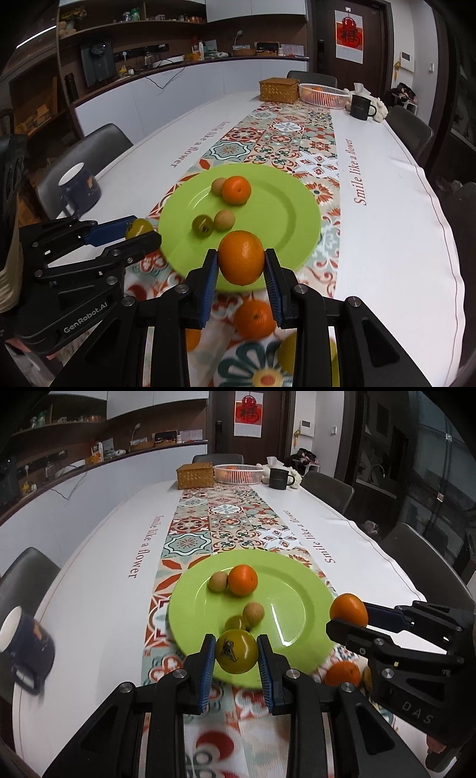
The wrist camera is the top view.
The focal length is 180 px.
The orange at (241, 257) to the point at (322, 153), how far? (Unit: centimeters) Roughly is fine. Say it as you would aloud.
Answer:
Thirty-six centimetres
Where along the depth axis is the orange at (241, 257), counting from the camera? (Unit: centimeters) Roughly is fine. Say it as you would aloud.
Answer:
Eleven centimetres
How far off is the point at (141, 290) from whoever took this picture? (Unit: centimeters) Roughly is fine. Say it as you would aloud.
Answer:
Nineteen centimetres
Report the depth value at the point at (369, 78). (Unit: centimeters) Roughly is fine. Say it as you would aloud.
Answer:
One hundred thirty-six centimetres
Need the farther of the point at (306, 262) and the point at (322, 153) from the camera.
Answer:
The point at (322, 153)
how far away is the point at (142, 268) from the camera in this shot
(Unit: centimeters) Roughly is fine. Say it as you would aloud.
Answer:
Twenty-one centimetres
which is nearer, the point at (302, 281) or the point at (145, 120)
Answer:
The point at (302, 281)
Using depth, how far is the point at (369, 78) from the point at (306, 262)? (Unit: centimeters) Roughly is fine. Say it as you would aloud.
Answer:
Two hundred forty centimetres
